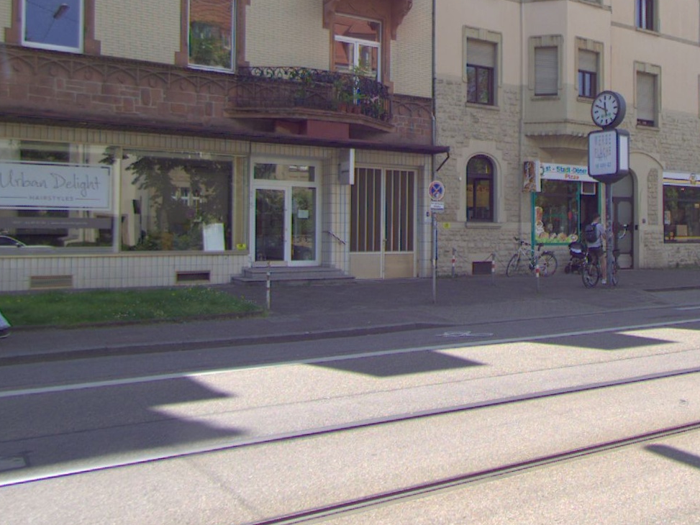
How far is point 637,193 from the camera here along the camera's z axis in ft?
81.1

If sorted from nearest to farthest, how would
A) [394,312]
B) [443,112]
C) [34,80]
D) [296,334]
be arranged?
1. [296,334]
2. [394,312]
3. [34,80]
4. [443,112]

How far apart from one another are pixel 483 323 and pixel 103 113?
32.9 feet

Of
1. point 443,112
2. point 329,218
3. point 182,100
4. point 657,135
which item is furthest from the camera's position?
point 657,135

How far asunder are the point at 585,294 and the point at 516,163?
22.4 feet

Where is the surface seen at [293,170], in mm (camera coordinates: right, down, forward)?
(-1637, -2681, 21686)

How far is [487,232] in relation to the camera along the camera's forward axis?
21.6 m

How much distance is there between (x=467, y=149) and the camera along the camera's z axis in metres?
21.3

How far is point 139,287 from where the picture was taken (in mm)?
14309

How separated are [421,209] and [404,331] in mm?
9701

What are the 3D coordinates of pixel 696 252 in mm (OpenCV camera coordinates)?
(13619, -303, 26378)

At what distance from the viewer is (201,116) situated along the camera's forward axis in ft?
58.0

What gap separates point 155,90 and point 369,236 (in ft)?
21.9

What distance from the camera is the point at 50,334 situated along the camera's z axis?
10.6m

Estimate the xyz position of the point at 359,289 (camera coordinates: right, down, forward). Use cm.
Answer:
(25, 58, 1636)

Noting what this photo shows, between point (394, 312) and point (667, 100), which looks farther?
point (667, 100)

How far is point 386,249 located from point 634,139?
35.8ft

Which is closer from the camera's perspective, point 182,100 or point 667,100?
point 182,100

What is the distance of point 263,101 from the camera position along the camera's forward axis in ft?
60.1

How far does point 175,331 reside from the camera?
432 inches

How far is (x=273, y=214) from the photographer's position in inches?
919

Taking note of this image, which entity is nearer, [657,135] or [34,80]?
[34,80]

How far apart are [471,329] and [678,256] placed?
59.2ft
